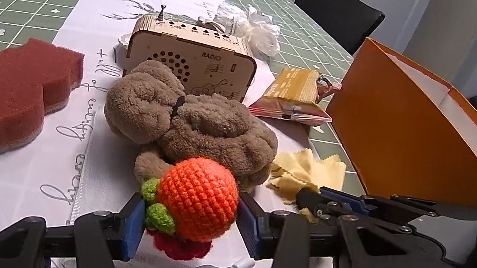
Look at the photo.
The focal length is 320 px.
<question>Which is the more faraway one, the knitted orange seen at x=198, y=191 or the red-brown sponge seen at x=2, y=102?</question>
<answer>the red-brown sponge</answer>
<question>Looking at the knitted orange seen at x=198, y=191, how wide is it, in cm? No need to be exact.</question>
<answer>3 cm</answer>
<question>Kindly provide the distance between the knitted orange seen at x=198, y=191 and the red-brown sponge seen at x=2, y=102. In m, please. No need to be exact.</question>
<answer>0.16 m</answer>
